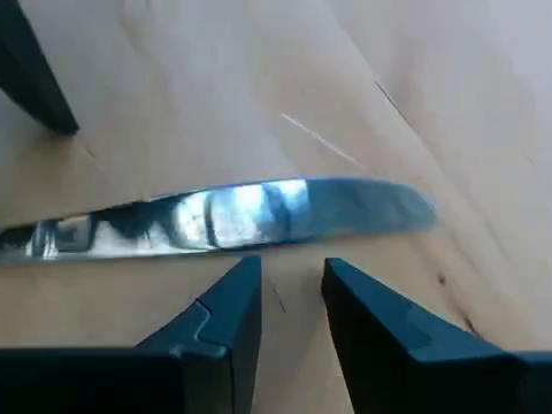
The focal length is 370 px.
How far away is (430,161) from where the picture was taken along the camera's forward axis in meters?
0.11

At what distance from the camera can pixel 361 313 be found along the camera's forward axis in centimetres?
7.7

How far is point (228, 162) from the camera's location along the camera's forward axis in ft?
0.36

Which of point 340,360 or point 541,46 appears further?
point 541,46

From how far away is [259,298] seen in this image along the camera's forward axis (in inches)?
3.23

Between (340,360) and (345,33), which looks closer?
(340,360)

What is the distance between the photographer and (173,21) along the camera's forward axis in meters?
0.12

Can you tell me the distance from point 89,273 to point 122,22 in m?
0.08

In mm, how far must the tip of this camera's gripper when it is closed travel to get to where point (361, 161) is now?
37

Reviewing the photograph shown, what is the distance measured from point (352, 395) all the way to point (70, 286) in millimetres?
79

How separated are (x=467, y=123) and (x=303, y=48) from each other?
5.7 cm

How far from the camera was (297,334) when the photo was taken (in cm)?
9.7

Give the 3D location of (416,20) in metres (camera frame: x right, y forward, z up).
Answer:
(0.048, 0.128, 0.063)

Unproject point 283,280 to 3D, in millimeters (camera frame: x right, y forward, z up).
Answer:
(2, 102, -20)

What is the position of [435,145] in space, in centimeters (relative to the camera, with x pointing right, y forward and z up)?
(4.7, 11.3, 1.8)

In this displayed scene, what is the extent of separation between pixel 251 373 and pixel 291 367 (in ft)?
0.07

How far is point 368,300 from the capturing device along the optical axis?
77 millimetres

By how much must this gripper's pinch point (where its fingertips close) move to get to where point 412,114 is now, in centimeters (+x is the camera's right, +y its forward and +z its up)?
(3.5, 0.7, 4.7)

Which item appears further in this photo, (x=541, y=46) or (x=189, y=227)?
(x=541, y=46)

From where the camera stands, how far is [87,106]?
11.3 centimetres

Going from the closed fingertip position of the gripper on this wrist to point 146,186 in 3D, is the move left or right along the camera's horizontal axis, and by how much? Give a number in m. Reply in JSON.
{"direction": "left", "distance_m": 0.044}

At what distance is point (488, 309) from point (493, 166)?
0.04 m

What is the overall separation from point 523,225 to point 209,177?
3.61 inches

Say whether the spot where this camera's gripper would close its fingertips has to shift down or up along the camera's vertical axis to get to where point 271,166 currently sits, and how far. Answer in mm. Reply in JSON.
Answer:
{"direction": "up", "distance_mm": 31}

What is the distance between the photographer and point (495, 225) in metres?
0.11
